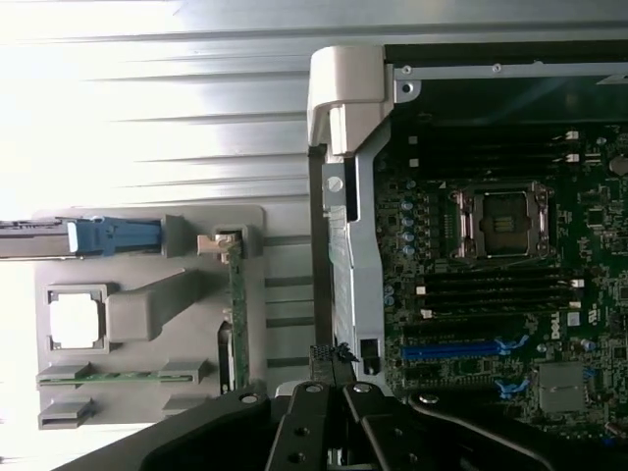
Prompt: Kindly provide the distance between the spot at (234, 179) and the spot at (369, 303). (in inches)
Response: ~8.5 inches

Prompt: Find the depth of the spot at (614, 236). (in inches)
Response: ~14.4 inches

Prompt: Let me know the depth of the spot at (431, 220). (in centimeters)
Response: ~35.4 centimeters

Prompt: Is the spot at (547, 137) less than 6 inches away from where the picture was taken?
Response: Nope

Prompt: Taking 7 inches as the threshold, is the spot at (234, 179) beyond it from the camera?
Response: Yep

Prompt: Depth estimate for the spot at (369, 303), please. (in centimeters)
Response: ~20.9 centimeters

